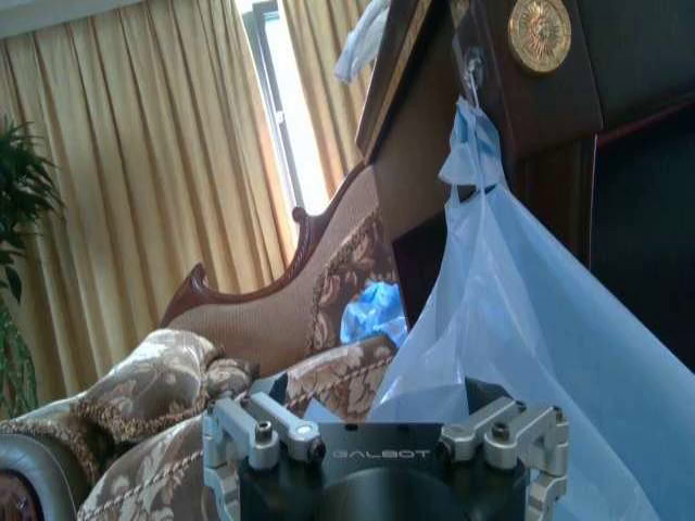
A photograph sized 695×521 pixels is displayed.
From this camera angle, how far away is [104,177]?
2.324m

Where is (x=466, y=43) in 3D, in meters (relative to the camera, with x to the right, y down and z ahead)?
(0.089, -0.129, 0.270)

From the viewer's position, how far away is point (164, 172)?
7.776ft

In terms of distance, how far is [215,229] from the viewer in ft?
7.954

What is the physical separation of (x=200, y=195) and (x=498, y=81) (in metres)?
2.450

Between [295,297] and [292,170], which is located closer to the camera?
[295,297]

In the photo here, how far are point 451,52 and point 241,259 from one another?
231.0 centimetres

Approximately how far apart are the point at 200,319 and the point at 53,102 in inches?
64.99

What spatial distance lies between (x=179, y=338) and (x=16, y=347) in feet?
4.771

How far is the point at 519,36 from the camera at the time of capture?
0.792 ft

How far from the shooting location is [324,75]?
8.413 ft

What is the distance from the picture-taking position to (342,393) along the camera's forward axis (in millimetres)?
920

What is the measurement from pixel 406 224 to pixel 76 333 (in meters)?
2.640

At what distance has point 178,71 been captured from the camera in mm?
2383

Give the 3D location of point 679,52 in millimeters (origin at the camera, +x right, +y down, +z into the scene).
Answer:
(232, -114, 248)

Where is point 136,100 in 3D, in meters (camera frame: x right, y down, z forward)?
(-1.435, -0.841, 2.349)

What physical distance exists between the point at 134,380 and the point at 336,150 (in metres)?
1.816

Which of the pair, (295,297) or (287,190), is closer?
(295,297)

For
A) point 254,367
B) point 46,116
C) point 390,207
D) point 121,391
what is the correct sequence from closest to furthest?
1. point 390,207
2. point 121,391
3. point 254,367
4. point 46,116

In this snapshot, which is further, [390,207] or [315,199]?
[315,199]

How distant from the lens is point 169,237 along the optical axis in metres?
2.393

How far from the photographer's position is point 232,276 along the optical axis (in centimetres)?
245.4

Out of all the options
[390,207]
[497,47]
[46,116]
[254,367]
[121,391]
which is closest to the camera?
[497,47]
